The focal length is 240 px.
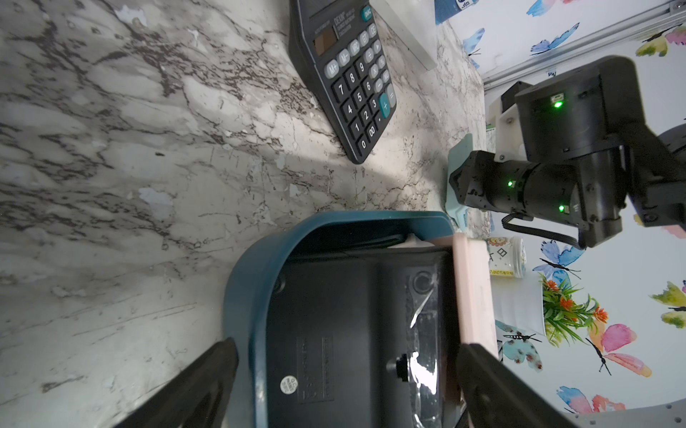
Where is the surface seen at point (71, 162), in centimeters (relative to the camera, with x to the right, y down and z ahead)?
(-12.0, -2.3, 10.5)

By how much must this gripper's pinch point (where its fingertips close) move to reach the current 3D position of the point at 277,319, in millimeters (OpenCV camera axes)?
(-37, 1, 36)

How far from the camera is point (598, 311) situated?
1.458 feet

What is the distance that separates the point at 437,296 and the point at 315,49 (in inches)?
7.20

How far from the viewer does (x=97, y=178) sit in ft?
0.362

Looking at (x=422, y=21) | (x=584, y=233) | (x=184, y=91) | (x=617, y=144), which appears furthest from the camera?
(x=422, y=21)

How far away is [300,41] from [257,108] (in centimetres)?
5.6

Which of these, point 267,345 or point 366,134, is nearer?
point 267,345

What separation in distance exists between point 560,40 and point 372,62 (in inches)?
25.82

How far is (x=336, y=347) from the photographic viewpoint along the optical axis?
132 mm

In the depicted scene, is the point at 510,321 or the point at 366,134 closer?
the point at 366,134

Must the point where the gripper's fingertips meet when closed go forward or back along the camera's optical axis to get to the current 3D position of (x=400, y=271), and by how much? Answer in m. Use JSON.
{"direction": "forward", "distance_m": 0.041}

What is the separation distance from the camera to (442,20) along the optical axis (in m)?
0.430

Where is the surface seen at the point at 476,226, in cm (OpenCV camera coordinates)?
(30.5, 1.8, 56.4)

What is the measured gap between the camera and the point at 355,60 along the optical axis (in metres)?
0.221

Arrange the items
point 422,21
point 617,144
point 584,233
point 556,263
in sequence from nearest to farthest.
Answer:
point 617,144
point 584,233
point 422,21
point 556,263

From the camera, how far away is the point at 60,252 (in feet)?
0.332

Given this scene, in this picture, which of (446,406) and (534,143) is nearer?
(446,406)

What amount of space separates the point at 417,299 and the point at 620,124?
174mm

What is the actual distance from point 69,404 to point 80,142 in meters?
0.105

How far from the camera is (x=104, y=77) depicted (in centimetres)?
11.4

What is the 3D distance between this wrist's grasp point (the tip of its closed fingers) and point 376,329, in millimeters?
43

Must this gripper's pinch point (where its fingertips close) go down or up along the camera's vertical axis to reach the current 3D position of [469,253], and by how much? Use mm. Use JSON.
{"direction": "up", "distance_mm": 29}

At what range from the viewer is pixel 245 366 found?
95 mm

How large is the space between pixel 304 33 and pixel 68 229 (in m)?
0.170

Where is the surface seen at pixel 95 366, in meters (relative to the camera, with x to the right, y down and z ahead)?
(-0.112, 0.062, 0.107)

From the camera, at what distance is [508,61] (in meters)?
0.647
